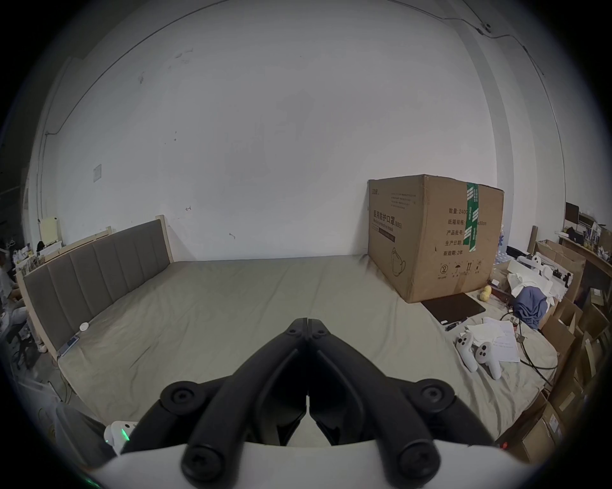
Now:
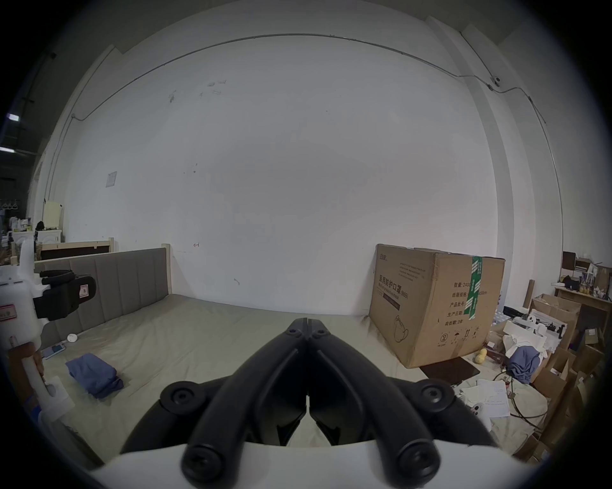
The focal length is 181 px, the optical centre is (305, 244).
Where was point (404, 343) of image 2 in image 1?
[403, 276]
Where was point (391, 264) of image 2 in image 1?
[383, 196]
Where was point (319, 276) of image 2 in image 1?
[312, 217]
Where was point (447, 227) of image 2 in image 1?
[442, 161]
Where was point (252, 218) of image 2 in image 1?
[237, 171]
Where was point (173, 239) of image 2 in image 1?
[166, 210]
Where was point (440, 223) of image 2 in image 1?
[434, 157]
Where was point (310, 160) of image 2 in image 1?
[288, 104]
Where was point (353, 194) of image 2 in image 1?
[337, 131]
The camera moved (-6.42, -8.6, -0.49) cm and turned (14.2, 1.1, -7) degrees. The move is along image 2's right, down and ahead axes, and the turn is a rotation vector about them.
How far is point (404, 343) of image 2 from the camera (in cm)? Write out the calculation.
In image 1: (403, 276)
Lens distortion: too large to triangulate
Depth ≈ 64.6 cm
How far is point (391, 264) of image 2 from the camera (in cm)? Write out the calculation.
In image 1: (383, 196)
Lens distortion: too large to triangulate
Depth ≈ 92.3 cm
